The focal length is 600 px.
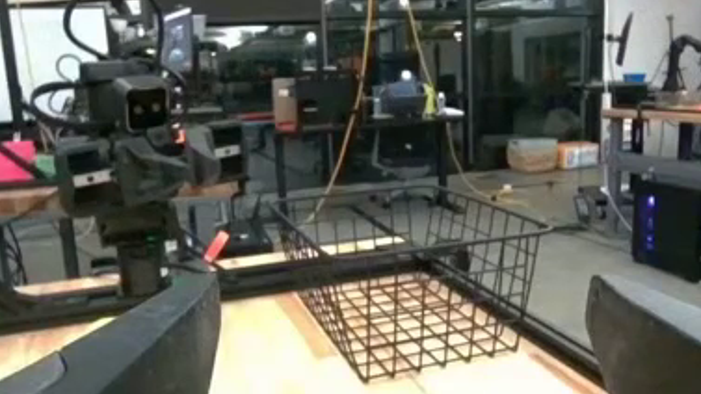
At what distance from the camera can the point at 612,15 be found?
4.557 meters

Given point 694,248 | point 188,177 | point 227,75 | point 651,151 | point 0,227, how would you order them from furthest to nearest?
point 227,75 > point 651,151 > point 694,248 > point 0,227 > point 188,177

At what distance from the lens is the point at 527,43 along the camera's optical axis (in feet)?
16.439

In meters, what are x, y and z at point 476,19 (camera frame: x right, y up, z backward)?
(1.018, 1.428, -4.880)

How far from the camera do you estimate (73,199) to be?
0.524 m

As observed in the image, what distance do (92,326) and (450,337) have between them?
40.5 cm

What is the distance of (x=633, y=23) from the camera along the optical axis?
14.681 ft

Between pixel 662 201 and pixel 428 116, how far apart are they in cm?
189.6

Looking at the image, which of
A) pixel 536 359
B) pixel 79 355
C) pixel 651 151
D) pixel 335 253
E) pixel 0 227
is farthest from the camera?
pixel 651 151

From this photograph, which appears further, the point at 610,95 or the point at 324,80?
the point at 324,80

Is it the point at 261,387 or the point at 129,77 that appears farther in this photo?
the point at 129,77

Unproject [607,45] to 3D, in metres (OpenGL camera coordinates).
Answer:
(1.894, 1.118, -4.446)

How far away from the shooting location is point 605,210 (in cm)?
407.3

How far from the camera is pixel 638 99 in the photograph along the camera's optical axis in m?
3.853

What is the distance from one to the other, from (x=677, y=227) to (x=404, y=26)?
8.283 ft

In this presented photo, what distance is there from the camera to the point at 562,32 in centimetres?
506.0

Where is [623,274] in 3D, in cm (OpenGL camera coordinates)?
(141.5, -39.9, -310.4)

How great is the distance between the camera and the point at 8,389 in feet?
0.216

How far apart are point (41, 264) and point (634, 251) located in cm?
298.7

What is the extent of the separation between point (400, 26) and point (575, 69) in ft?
5.264

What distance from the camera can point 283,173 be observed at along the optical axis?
445.6cm

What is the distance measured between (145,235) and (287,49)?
386.1cm
